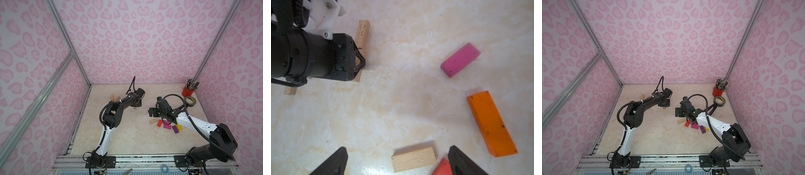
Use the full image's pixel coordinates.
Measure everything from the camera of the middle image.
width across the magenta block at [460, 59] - 3.0 centimeters
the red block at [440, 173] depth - 16.6 centimeters
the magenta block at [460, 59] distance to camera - 18.8 centimeters
